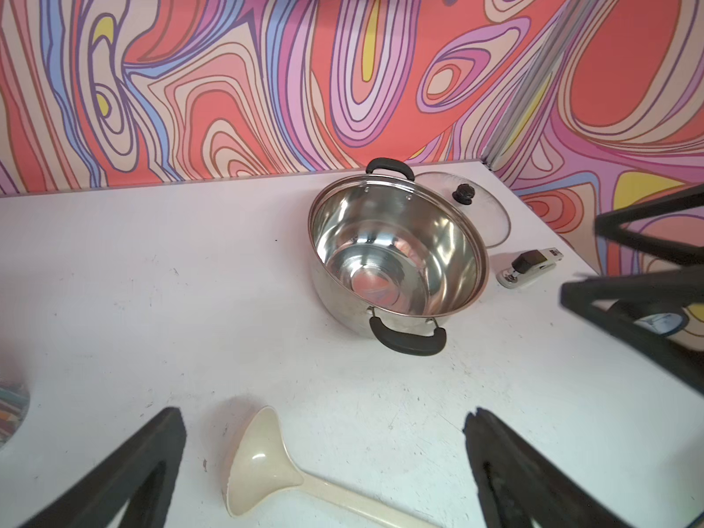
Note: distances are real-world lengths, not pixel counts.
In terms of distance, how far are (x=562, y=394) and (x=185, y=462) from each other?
51.1 centimetres

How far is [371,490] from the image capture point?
33.2cm

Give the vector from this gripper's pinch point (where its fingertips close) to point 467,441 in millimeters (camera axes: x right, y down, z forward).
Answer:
(45, 5, 5)

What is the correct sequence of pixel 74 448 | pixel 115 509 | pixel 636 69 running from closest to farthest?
pixel 115 509 < pixel 74 448 < pixel 636 69

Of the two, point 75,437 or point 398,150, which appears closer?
point 75,437

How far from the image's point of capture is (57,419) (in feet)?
0.98

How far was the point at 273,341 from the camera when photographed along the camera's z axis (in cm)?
40.9

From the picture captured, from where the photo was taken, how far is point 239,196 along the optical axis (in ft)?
1.89

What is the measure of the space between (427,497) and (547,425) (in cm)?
20.4

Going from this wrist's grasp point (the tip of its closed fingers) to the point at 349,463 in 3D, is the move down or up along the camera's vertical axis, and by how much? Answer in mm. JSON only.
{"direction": "down", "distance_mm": 165}

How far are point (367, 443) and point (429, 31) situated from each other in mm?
702

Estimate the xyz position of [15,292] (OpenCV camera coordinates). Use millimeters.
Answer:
(-462, 37, 364)

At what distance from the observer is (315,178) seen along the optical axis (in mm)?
665

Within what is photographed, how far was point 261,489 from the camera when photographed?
30.9 centimetres

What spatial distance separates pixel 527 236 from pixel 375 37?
19.88 inches

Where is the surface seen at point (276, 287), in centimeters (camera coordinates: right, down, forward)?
(-12.3, 3.5, 46.4)

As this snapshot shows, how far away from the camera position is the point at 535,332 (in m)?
0.53

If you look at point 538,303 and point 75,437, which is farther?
point 538,303

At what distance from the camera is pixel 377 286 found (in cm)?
50.9

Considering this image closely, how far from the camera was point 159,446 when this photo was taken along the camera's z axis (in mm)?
80

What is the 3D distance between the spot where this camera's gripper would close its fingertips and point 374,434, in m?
0.31

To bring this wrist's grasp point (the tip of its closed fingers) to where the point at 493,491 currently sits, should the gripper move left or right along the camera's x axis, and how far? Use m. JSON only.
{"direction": "right", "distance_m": 0.047}

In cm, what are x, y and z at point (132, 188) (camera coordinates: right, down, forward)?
(-42.0, -13.4, 52.4)

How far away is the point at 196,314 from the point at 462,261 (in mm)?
404

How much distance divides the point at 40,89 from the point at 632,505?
3.174 ft

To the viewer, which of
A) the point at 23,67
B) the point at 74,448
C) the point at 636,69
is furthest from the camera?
the point at 636,69

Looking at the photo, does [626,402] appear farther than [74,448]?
Yes
